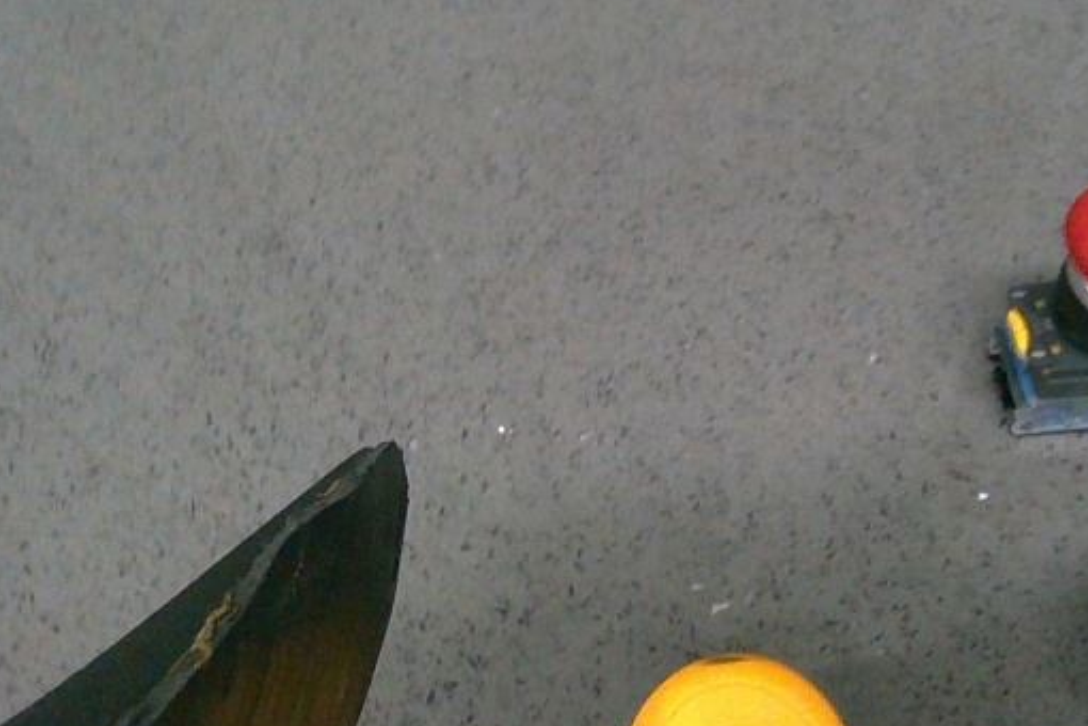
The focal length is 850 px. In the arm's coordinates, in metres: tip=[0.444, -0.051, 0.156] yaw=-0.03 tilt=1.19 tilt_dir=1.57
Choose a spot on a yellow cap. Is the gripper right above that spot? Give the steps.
Yellow cap: at (734, 718)
Spot straight below the gripper: (722, 706)
Error right in the picture ≈ 0.001 m
Error up in the picture ≈ -0.017 m
Picture right, in the arm's axes = (cos(yaw), sin(yaw)) = (cos(-0.03), sin(-0.03)) = (1.000, -0.030)
Picture up, in the arm's axes = (-sin(yaw), cos(yaw)) = (0.030, 1.000)
Move = error right × picture right + error up × picture up = 0.001 × (1.000, -0.030) + (-0.017) × (0.030, 1.000) = (0.000, -0.017) m
Goal = tip + move = (0.444, -0.051) + (0.000, -0.017) = (0.444, -0.068) m
Distance to move = √(0.000² + (-0.017)²) = 0.017 m
Lined up (within 0.02 m)? 0.017 < 0.02, so yes
